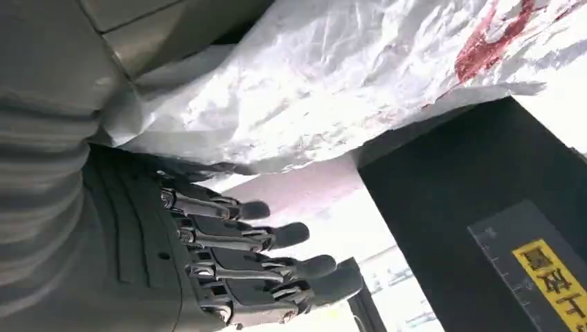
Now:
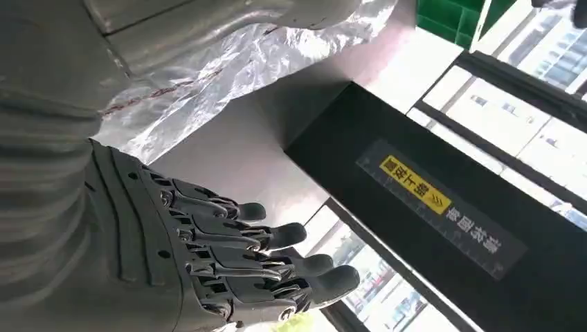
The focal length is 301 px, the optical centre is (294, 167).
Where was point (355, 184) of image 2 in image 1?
[455, 264]
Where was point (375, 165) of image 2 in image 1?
[504, 247]
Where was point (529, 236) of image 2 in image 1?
out of view
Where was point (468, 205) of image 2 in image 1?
out of view
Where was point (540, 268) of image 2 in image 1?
out of view
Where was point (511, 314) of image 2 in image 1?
out of view
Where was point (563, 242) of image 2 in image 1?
out of view
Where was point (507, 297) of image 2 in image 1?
out of view
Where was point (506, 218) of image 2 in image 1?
out of view
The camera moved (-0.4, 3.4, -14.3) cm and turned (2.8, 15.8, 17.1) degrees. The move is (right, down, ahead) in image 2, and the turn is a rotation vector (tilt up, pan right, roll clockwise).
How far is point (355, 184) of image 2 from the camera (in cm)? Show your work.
In image 1: (455, 264)
Lens distortion: small
With the camera's turn undone = (455, 264) rotated by (-2.8, -15.8, -17.1) degrees = (383, 233)
Disparity in y = 233 − 184 = 49 px
Pixels from centre = 233 − 167 = 66 px
Depth = (focal length × move down − pixels from centre × move ahead) / disparity = (301 × 3.4 − 66 × (-14.3)) / 49 = (1023.4 − (-943.8)) / 49 = 1967.2 / 49 = 40.1 cm
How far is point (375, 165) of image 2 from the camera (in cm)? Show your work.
In image 1: (504, 247)
Lens distortion: small
With the camera's turn undone = (504, 247) rotated by (-2.8, -15.8, -17.1) degrees = (414, 205)
Disparity in y = 205 − 165 = 40 px
Pixels from centre = 205 − 167 = 38 px
Depth = (focal length × move down − pixels from centre × move ahead) / disparity = (301 × 3.4 − 38 × (-14.3)) / 40 = (1023.4 − (-543.4)) / 40 = 1566.8 / 40 = 39.2 cm
